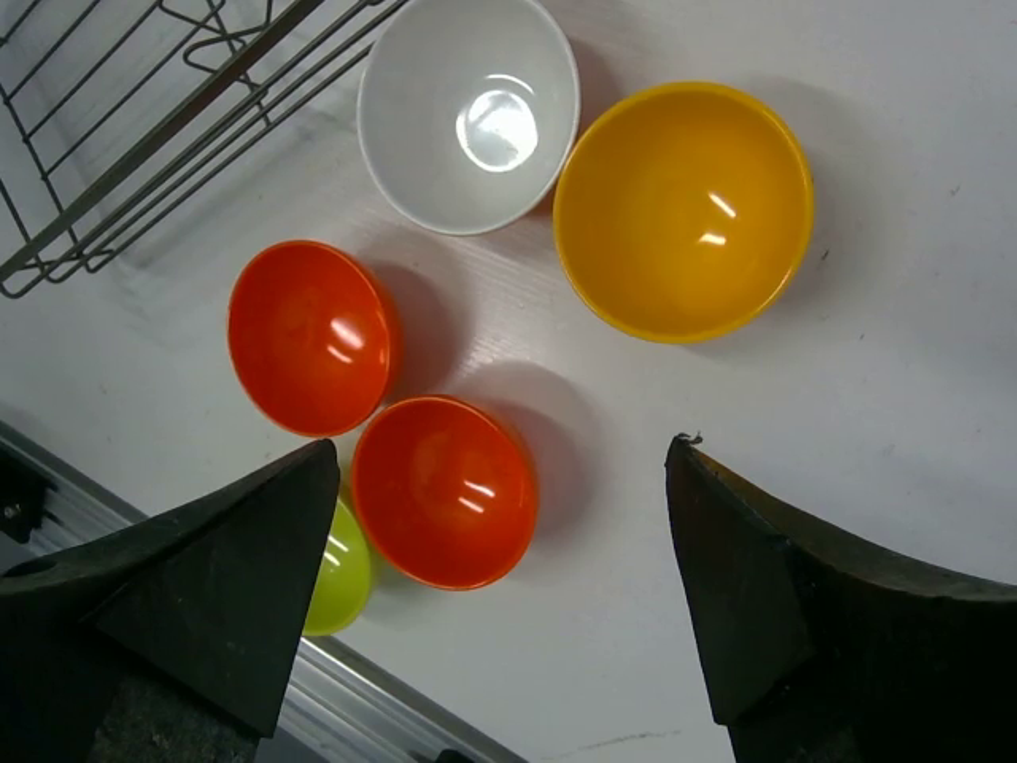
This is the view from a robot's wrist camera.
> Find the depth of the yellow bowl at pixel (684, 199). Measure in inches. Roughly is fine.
That's 12 in.
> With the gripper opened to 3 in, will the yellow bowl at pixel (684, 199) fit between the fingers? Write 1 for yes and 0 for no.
0
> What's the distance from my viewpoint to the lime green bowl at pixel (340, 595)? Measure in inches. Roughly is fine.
16 in.
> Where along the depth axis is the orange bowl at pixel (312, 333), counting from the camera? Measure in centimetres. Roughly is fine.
I'd estimate 39 cm.
